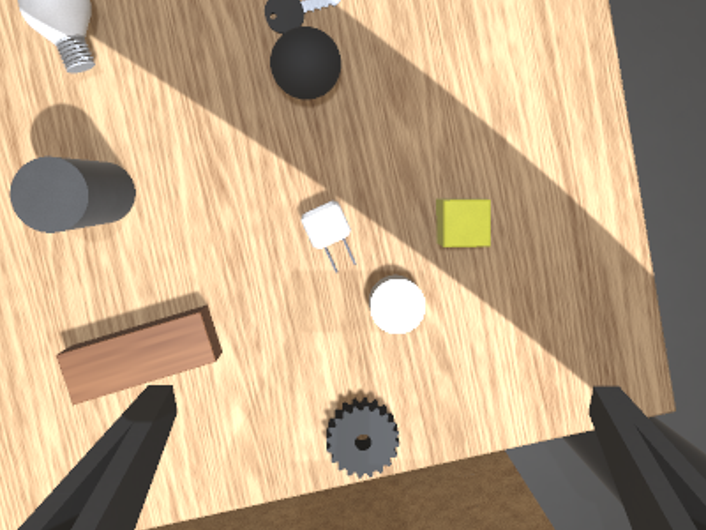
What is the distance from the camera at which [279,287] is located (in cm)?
39.3

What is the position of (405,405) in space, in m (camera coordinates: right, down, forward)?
(0.035, 0.093, 0.407)

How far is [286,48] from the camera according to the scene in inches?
13.16

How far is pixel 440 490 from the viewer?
40.99 inches

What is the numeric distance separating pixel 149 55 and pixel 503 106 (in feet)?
0.751

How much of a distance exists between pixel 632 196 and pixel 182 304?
30.5cm

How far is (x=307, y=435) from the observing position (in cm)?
40.7

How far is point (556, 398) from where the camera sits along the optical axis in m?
0.409

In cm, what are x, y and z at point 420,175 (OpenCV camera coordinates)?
(4.4, -5.8, 38.6)

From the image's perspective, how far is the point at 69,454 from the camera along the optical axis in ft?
1.326

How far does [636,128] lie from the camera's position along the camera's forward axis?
1.071 m

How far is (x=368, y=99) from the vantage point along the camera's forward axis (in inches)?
14.90
